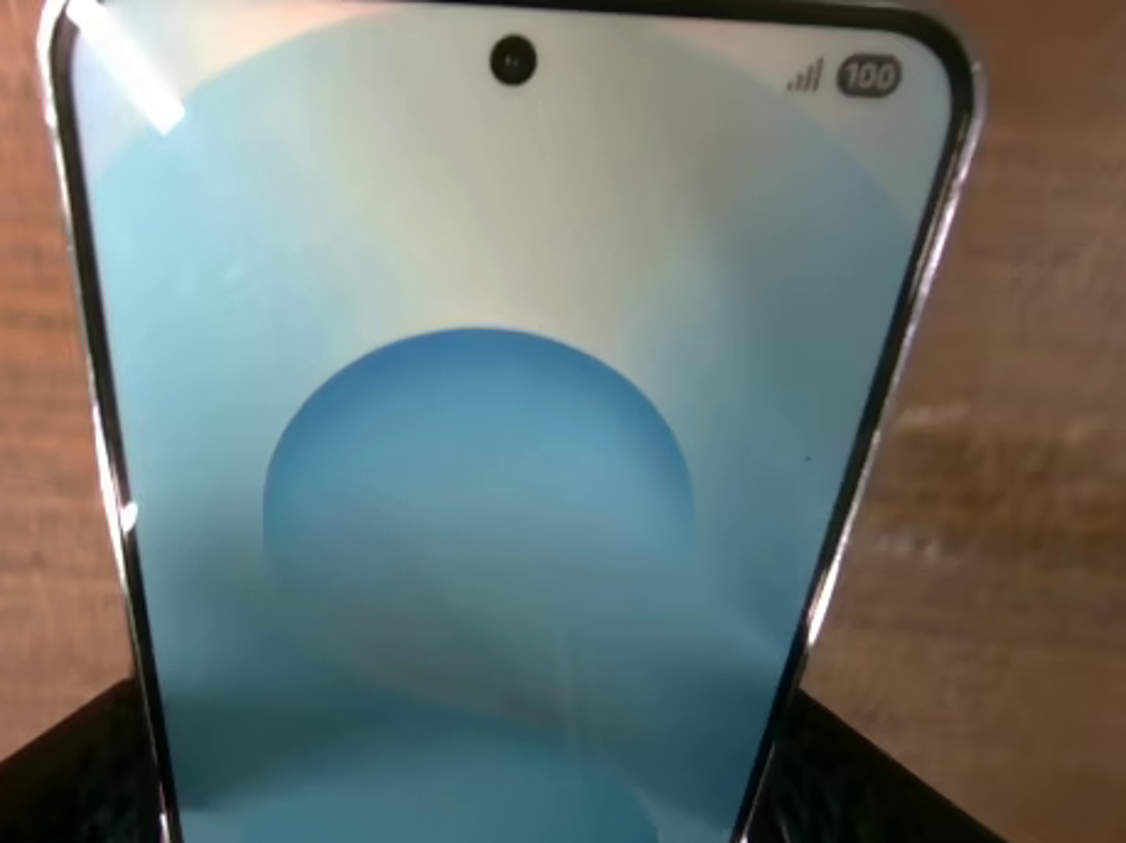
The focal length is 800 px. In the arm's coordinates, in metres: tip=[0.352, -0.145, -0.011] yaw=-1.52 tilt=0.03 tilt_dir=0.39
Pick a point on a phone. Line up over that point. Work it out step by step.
Phone: pixel (505, 247)
Where the gripper would land: (453, 726)
Error right in the picture ≈ 0.004 m
Error up in the picture ≈ 0.058 m
Picture right, in the arm's axes = (cos(yaw), sin(yaw)) = (cos(-1.52), sin(-1.52)) = (0.051, -0.999)
Picture up, in the arm's axes = (-sin(yaw), cos(yaw)) = (0.999, 0.051)
Move = error right × picture right + error up × picture up = 0.004 × (0.051, -0.999) + 0.058 × (0.999, 0.051) = (0.058, -0.001) m
Target = tip + move = (0.352, -0.145) + (0.058, -0.001) = (0.410, -0.146) m
Length of the move = √(0.058² + (-0.001)²) = 0.058 m
Lined up already (within 0.02 m)? 0.058 ≥ 0.02, so no
